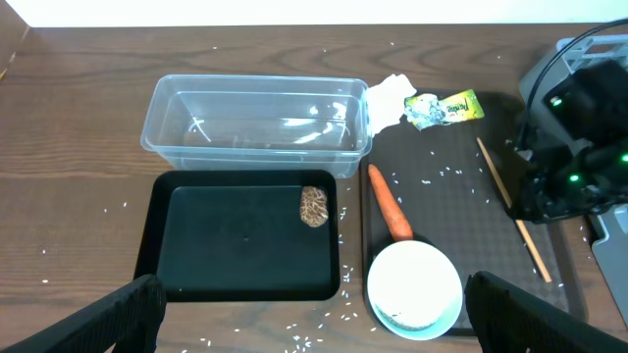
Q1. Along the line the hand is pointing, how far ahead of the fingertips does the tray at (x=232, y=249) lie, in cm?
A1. 30 cm.

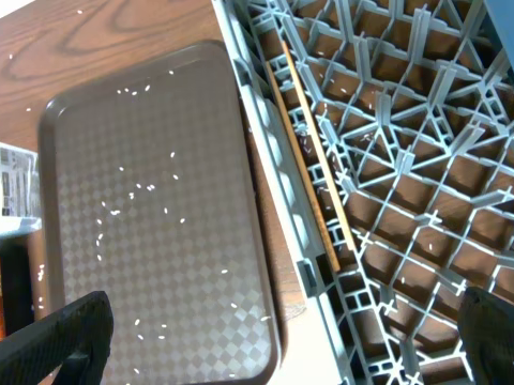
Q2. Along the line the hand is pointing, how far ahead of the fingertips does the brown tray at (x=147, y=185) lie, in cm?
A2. 33 cm.

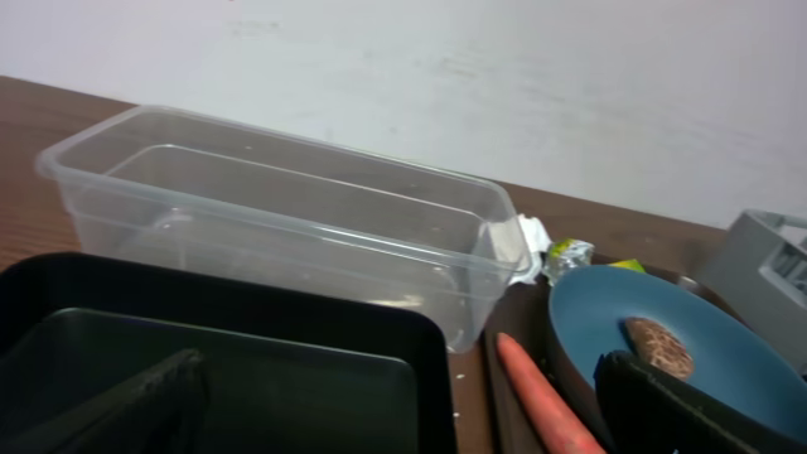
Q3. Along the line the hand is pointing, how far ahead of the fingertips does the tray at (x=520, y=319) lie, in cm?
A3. 22 cm.

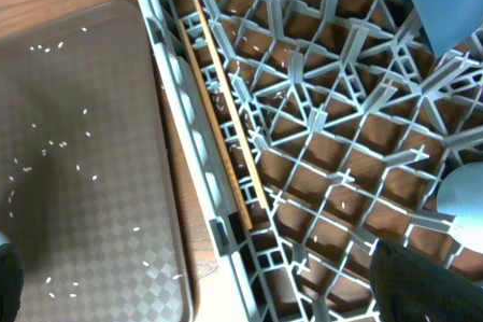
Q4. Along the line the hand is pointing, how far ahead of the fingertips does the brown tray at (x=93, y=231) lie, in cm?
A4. 26 cm.

